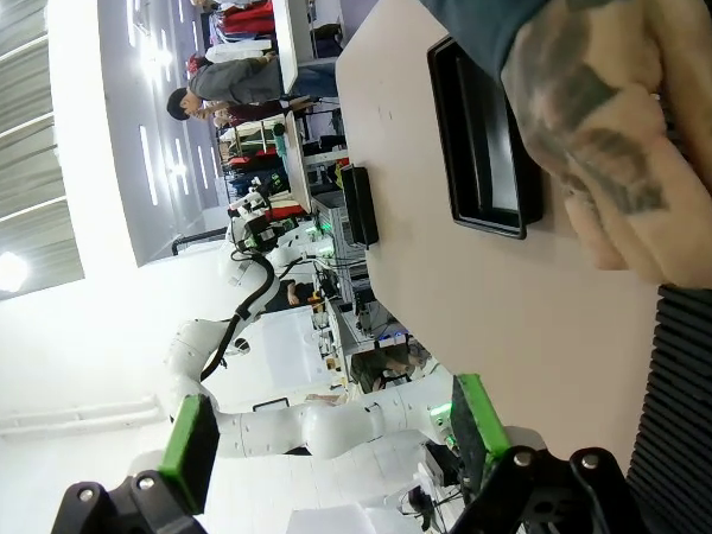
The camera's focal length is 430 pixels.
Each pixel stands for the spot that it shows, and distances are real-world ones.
Question: Judging from the image, how far is the point at (6, 457) from the point at (412, 361)? Tell me briefly.
Answer: About 512 cm apart.

Question: From this vantage point, how far off is the point at (595, 392)? Tell me briefly.
Answer: Looks like 31 cm.

Question: The point at (6, 457) nearer to the lens than the point at (350, 101)?
Answer: nope

Question: Is it the point at (339, 141) or the point at (235, 529) that's farther from the camera? Tell me briefly.
Answer: Probably the point at (339, 141).

